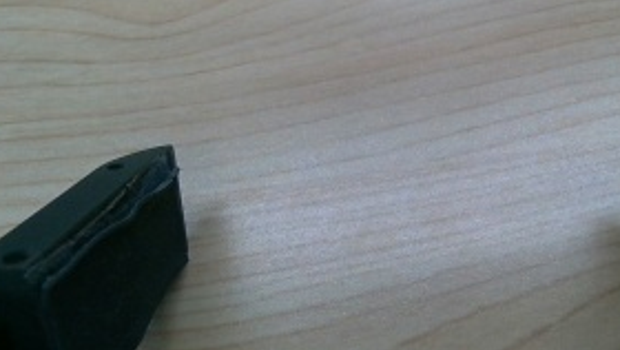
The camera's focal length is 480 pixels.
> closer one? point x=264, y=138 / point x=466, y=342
point x=466, y=342
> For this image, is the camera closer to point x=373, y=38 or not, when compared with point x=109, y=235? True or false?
false
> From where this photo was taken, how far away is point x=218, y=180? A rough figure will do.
around 112 millimeters
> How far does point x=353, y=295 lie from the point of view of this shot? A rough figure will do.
around 98 millimeters
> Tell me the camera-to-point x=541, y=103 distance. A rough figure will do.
around 109 millimeters
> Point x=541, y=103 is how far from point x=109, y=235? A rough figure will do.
around 95 millimeters
